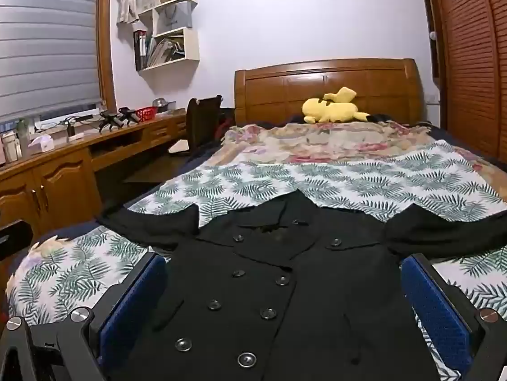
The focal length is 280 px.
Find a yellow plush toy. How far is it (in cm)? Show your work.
Pixel: (317, 111)
Edge pixels: (302, 107), (353, 103)
Size in the image = sqrt((353 - 302)^2 + (107 - 103)^2) = 51 px
True size: about 34.8 cm
Depth = focal length * true size / size in the image = 280 * 34.8 / 51 = 191.1 cm
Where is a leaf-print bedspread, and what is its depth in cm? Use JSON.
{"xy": [64, 276], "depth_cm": 43.9}
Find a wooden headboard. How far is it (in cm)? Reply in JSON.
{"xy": [272, 93], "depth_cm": 205.1}
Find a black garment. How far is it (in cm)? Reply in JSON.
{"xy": [292, 282], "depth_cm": 44.3}
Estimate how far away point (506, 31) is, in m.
0.722
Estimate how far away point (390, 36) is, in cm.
185.4
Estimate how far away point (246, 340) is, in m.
0.317
